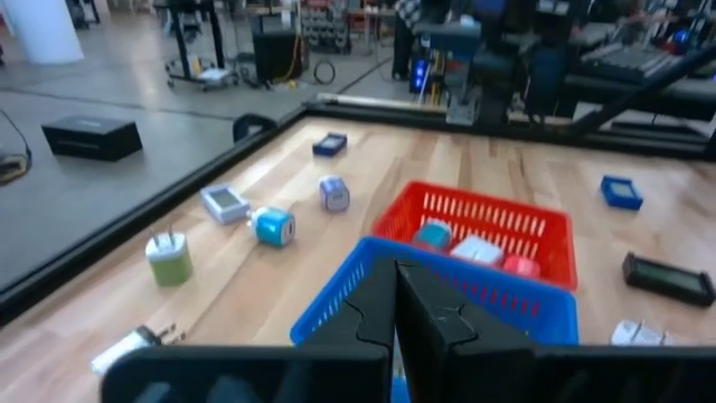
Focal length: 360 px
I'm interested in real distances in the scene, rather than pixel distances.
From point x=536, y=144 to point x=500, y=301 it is 464 mm.
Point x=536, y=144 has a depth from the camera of 636 mm.
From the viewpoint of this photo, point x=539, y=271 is 322 mm away.
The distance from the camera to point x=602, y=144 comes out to 617 mm.
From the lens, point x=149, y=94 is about 3788 mm away.
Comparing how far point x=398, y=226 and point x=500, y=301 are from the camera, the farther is point x=398, y=226.
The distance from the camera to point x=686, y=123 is 747 mm.
